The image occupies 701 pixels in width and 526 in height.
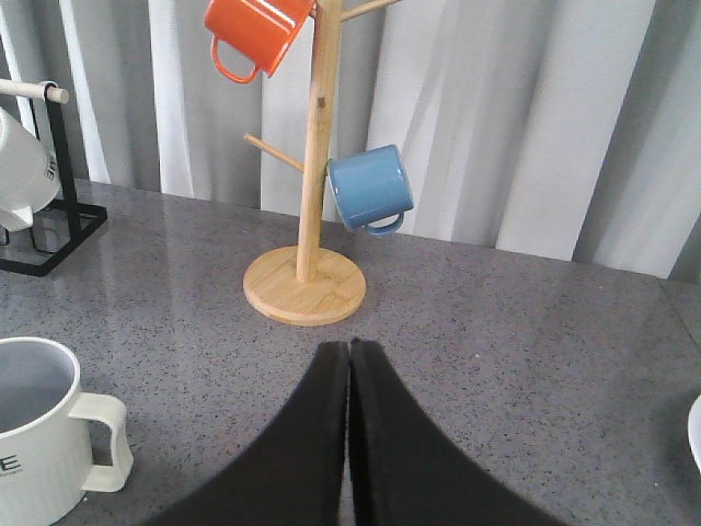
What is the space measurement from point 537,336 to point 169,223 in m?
0.447

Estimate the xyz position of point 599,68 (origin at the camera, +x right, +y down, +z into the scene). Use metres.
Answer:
(0.260, -0.187, 0.559)

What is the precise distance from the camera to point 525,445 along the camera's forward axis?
0.443 meters

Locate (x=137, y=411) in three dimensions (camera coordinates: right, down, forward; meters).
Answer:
(-0.166, 0.128, 0.431)

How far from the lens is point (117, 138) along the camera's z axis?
71.8cm

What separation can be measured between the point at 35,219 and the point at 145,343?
0.239m

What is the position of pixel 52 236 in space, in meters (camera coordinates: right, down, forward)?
(-0.321, -0.015, 0.592)

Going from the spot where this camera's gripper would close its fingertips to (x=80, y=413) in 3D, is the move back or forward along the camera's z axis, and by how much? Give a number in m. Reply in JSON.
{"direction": "forward", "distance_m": 0.206}

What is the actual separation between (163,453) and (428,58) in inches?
17.77

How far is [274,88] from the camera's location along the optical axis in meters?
0.638

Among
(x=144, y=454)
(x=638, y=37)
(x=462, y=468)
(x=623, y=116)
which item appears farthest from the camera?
(x=623, y=116)

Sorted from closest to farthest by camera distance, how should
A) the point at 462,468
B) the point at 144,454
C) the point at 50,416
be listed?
the point at 462,468 < the point at 50,416 < the point at 144,454

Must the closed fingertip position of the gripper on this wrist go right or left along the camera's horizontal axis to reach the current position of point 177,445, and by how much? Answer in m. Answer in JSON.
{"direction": "left", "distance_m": 0.130}

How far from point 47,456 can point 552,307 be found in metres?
0.500

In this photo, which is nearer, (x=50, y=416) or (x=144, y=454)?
(x=50, y=416)

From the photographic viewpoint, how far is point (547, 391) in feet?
1.627

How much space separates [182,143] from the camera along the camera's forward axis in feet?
2.243

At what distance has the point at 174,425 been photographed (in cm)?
42.3

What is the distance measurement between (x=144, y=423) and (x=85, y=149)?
442 mm

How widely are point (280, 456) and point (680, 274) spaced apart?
29.88 inches

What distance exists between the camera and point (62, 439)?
0.323m

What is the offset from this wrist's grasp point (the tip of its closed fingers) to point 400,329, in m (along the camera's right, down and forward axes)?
(0.051, 0.048, 0.431)

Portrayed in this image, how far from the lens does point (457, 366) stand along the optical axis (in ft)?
1.679

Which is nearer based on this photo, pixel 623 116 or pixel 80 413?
pixel 80 413

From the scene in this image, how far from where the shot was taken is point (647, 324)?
0.597 metres

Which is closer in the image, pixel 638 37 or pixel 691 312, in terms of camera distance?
pixel 638 37

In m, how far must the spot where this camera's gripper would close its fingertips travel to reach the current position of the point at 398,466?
0.050
